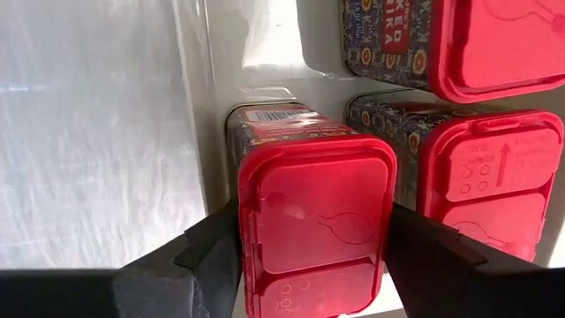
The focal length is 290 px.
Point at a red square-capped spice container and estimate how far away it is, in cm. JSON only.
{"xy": [319, 169], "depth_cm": 7.6}
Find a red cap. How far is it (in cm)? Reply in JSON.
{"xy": [497, 47], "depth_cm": 7.7}
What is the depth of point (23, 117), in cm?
13.7
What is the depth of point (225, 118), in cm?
15.4
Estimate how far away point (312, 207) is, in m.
0.080
